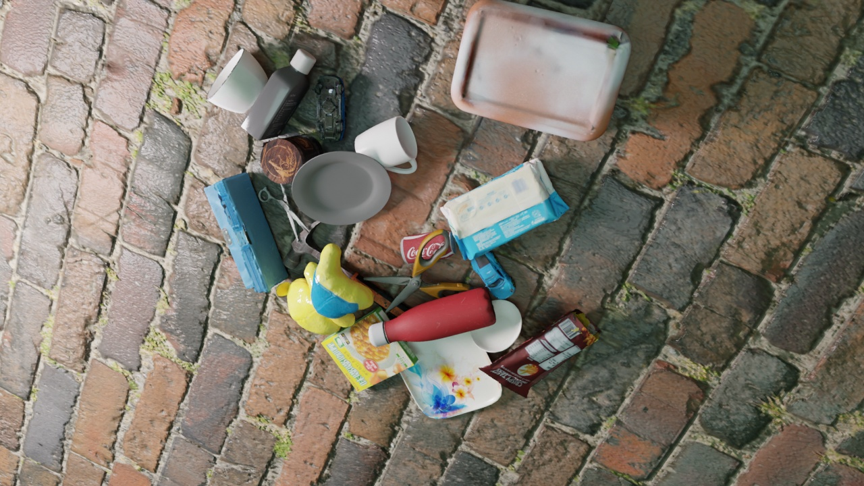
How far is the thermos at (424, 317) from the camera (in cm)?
115.6
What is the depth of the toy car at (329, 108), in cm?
113.3
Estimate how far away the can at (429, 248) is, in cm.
116.0
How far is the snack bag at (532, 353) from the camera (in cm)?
114.9
